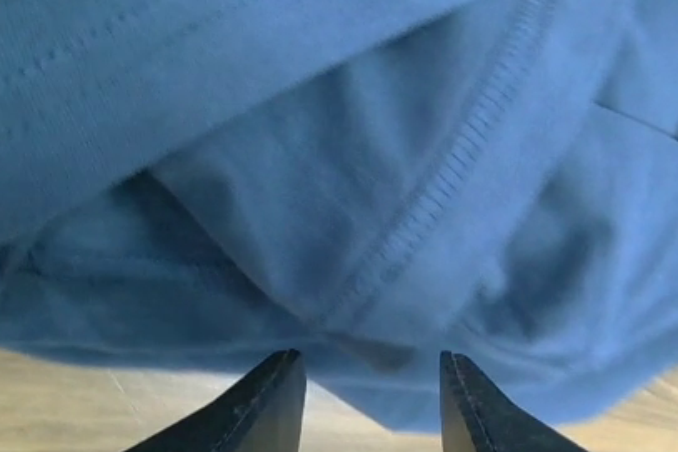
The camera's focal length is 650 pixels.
How much farther forward along the gripper's pointing direction is the blue cloth at [370, 129] than the fingertips, in cm? Roughly is fine. 2 cm.
Gripper pointing at the blue cloth at [370, 129] with under 4 cm of offset from its axis? No.
